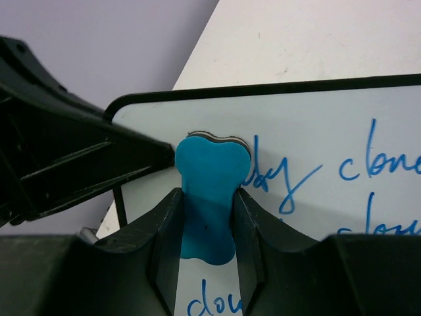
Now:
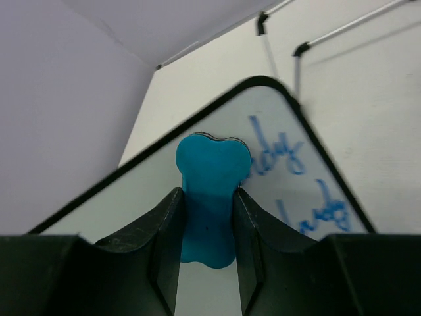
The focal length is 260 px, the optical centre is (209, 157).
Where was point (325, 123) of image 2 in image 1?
out of view
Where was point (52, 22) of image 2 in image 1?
out of view
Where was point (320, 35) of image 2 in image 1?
out of view
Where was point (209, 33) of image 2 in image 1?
out of view
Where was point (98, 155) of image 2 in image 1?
[153, 71]
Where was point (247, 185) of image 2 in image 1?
moved
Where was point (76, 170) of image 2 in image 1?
[131, 80]
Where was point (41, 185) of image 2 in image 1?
[97, 87]
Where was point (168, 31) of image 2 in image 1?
out of view
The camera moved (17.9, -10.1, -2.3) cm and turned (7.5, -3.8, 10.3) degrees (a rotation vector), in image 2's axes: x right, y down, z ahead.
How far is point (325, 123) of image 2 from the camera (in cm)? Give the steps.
Same point in image 1: out of view, so can't triangulate
Estimated depth ≈ 29.3 cm
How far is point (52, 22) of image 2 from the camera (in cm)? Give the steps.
Same point in image 1: out of view, so can't triangulate
Estimated depth ≈ 63.8 cm
